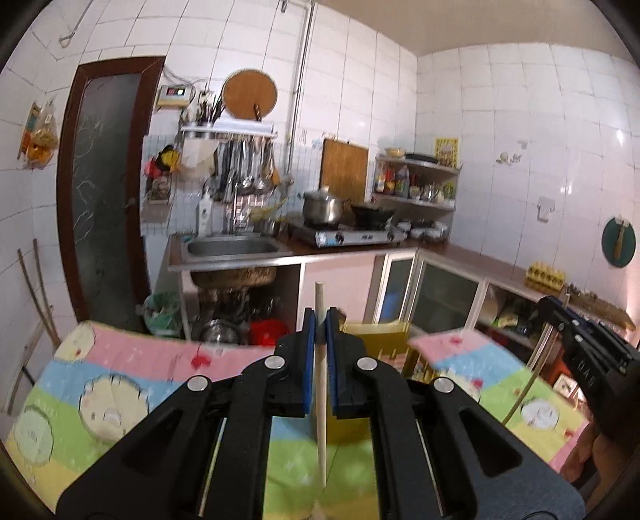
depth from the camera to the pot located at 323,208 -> 136.9 centimeters.
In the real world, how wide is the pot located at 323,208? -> About 23.3 centimeters across.
